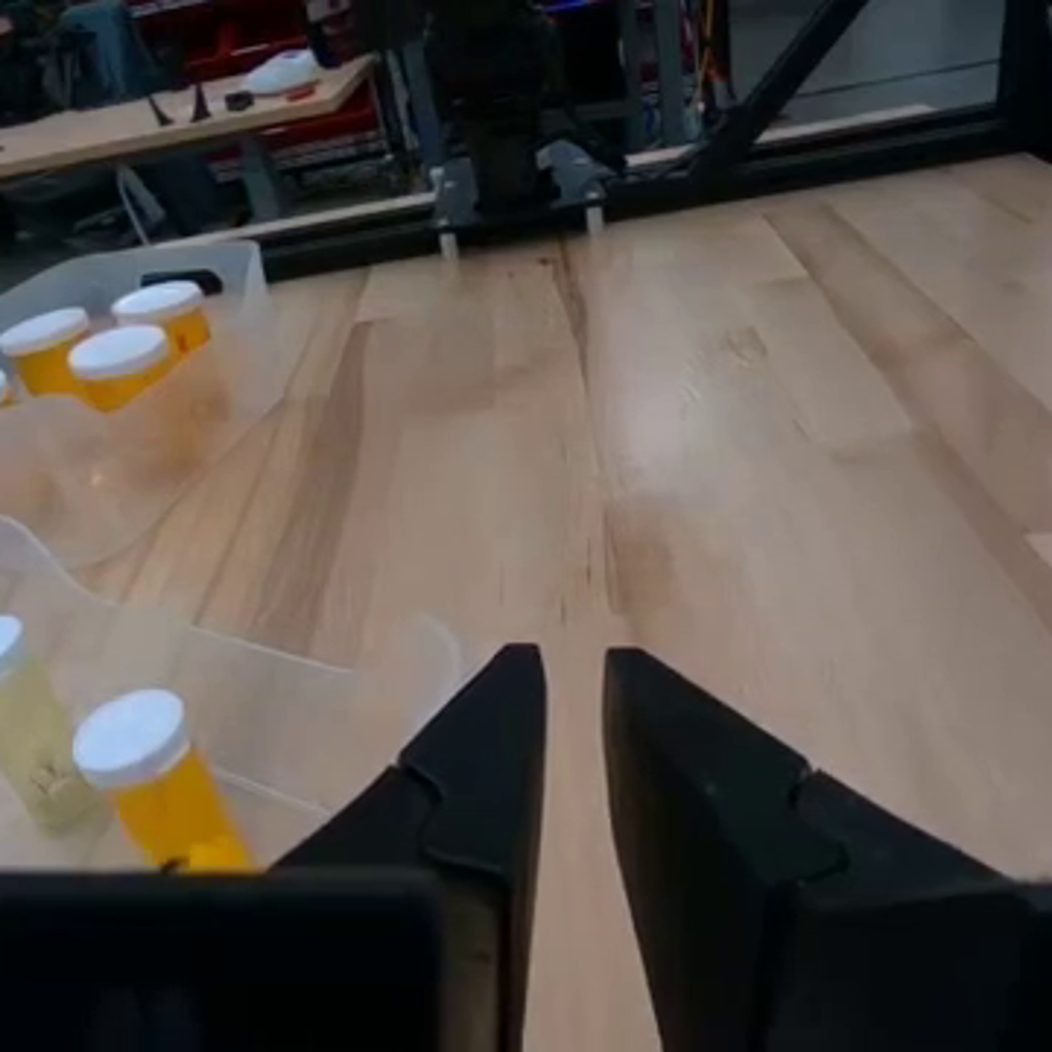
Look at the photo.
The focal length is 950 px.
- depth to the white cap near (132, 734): 22 cm
